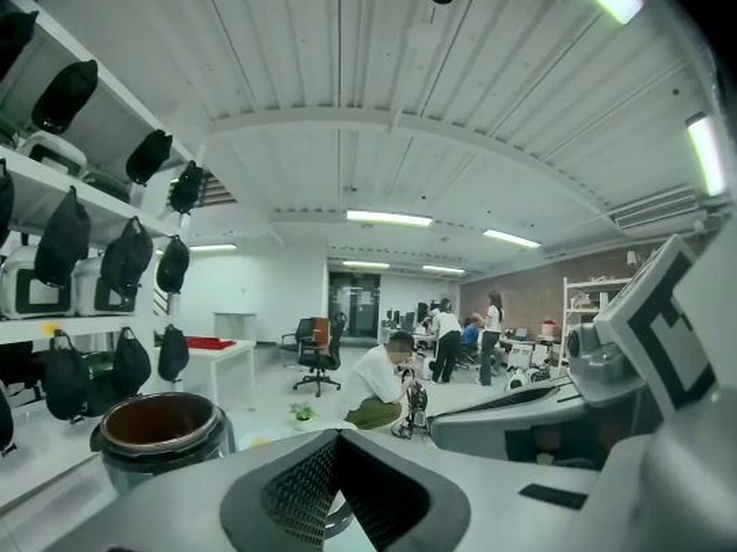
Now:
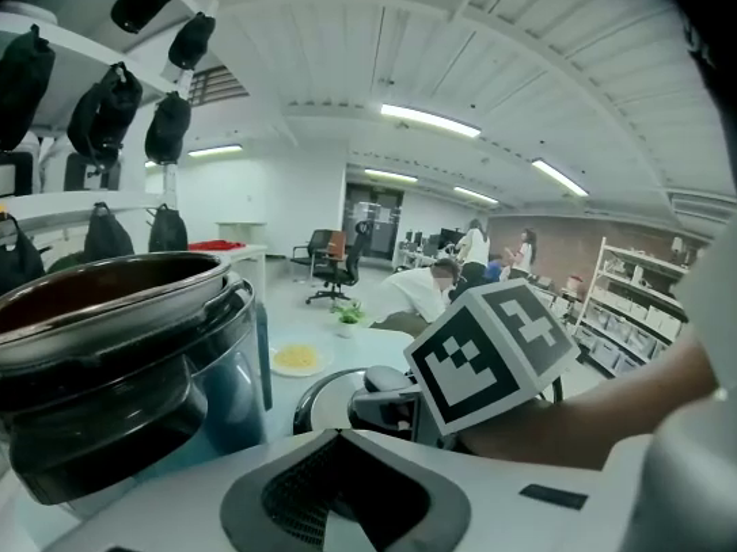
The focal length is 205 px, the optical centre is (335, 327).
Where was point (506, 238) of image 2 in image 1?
[479, 300]
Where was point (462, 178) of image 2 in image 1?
[428, 256]
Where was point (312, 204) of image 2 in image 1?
[299, 294]
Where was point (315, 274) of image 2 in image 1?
[300, 362]
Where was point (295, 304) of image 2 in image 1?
[283, 390]
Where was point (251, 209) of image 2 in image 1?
[245, 300]
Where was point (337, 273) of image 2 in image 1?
[320, 360]
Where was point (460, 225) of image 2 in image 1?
[435, 297]
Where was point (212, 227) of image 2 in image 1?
[208, 316]
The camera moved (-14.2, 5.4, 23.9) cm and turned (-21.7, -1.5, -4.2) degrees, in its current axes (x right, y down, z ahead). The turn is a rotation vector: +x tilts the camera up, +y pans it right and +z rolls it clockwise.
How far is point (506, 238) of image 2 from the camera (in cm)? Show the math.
Match in image 1: (479, 300)
Lens distortion: too large to triangulate
Depth ≈ 400.9 cm
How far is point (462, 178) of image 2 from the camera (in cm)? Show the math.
Match in image 1: (428, 256)
Lens distortion: too large to triangulate
Depth ≈ 368.0 cm
